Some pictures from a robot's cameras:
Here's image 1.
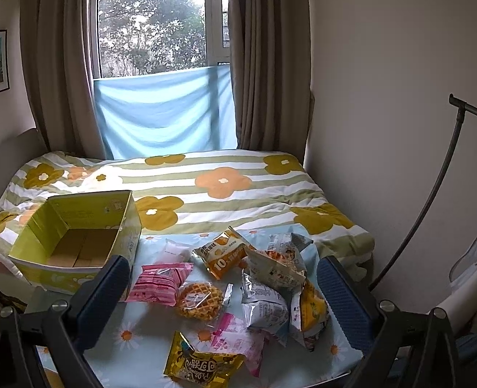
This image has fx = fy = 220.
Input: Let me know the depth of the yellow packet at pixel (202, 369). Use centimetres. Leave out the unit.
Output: 25.2
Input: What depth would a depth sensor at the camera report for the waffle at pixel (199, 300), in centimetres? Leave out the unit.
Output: 37.9
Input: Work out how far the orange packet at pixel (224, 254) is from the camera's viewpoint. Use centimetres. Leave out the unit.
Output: 46.3
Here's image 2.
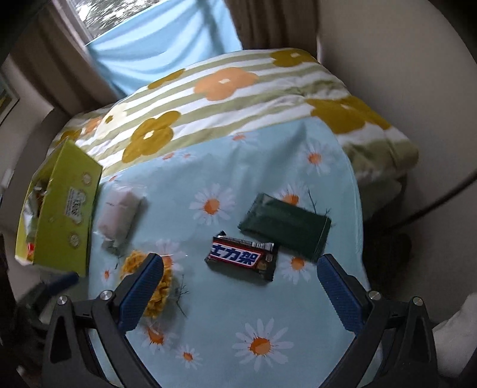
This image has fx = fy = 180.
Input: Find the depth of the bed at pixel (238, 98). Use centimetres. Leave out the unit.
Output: 61.5
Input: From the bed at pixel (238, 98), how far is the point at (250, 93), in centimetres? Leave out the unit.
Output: 5.2
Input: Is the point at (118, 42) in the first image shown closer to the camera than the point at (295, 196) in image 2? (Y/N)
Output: N
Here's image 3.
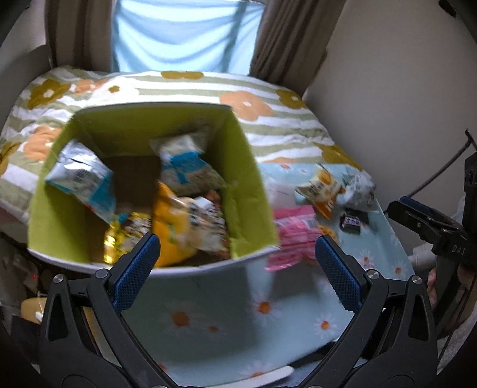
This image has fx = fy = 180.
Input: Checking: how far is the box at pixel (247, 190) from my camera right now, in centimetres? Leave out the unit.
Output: 25.8
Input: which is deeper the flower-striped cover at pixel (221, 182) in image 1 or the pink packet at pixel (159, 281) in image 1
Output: flower-striped cover
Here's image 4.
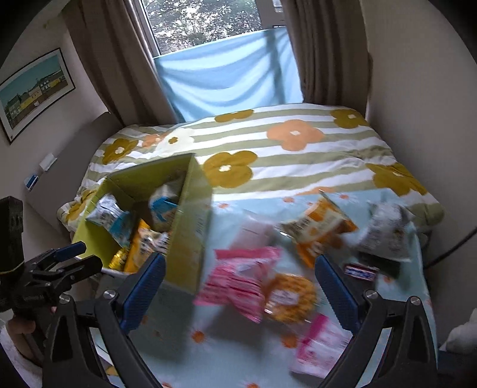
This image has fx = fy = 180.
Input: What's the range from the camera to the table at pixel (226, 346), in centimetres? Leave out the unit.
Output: 22.9
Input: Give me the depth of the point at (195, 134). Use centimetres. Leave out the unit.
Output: 106.4
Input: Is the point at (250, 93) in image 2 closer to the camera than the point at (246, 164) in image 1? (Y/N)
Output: Y
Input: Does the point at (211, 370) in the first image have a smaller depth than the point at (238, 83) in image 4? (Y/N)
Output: Y
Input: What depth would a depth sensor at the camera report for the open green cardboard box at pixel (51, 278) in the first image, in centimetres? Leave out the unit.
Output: 30.6
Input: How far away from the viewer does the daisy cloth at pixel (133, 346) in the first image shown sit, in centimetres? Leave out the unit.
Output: 30.5
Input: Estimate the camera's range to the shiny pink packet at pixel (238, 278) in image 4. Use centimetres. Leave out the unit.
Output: 23.2
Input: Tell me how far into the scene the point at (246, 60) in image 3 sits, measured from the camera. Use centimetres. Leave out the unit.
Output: 124.8
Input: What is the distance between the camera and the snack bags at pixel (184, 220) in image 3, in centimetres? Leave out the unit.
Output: 21.2
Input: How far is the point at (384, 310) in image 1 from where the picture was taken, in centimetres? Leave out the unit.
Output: 6.5
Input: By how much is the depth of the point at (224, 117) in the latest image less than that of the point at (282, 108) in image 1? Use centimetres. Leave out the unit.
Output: 31.2
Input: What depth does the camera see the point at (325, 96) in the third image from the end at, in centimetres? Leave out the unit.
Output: 50.6
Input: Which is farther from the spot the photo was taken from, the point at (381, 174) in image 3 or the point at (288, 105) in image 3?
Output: point at (288, 105) in image 3
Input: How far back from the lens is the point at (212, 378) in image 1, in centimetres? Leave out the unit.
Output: 24.7
